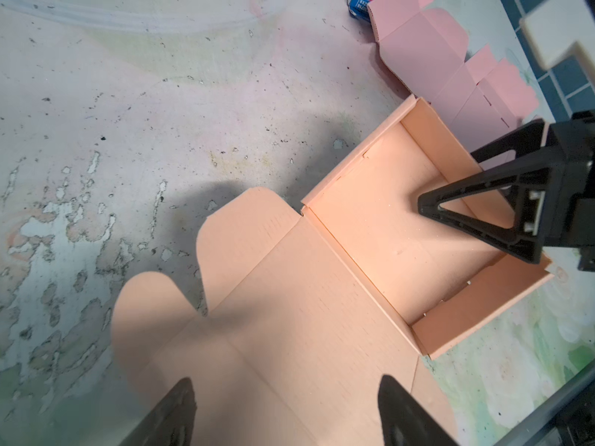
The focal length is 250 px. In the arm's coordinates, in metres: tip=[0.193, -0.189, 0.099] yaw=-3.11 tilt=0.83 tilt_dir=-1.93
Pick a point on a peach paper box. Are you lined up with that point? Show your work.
Peach paper box: pixel (341, 290)
Spot straight below the gripper: (249, 370)
Error right in the picture ≈ 0.066 m
Error up in the picture ≈ 0.042 m
Picture right, in the arm's axes = (cos(yaw), sin(yaw)) = (cos(-3.11), sin(-3.11)) = (-1.000, -0.032)
Picture up, in the arm's axes = (-sin(yaw), cos(yaw)) = (0.032, -1.000)
Move = error right × picture right + error up × picture up = 0.066 × (-1.000, -0.032) + 0.042 × (0.032, -1.000) = (-0.065, -0.044) m
Target = tip + move = (0.193, -0.189) + (-0.065, -0.044) = (0.128, -0.233) m
Distance to move = √((-0.065)² + (-0.044)²) = 0.078 m
Lined up (within 0.02 m)? 0.078 ≥ 0.02, so no
